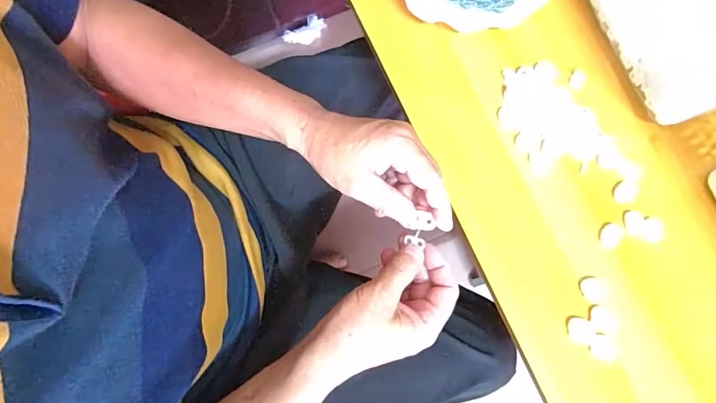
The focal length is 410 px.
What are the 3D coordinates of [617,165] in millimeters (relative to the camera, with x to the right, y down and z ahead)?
(253, -35, 399)

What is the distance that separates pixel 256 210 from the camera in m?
0.485

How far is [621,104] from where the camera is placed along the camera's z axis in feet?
1.353

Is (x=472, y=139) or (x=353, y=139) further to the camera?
(x=472, y=139)

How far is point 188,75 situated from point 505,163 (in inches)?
11.86

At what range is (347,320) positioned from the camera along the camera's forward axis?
1.016ft

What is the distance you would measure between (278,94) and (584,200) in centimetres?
29.9

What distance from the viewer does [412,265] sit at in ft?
1.126

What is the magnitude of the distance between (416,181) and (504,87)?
0.558ft

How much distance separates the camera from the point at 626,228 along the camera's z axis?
383mm

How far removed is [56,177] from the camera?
0.228 m

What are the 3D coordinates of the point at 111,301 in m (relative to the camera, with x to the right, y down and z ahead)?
(-0.152, 0.062, 0.257)

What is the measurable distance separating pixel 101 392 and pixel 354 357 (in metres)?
0.163

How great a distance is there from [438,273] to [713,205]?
279 millimetres

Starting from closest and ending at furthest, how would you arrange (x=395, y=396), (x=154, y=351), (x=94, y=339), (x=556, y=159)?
(x=94, y=339), (x=154, y=351), (x=556, y=159), (x=395, y=396)

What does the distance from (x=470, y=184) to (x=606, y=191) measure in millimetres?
127

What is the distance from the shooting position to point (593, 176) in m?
0.397

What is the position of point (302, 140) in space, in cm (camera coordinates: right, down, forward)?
(-4.6, -5.1, 34.5)

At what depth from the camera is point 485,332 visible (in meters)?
0.461

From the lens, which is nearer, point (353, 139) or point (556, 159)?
point (353, 139)

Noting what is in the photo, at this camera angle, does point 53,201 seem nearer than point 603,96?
Yes

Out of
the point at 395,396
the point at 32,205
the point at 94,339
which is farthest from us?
the point at 395,396

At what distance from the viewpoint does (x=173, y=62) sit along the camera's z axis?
0.345 metres
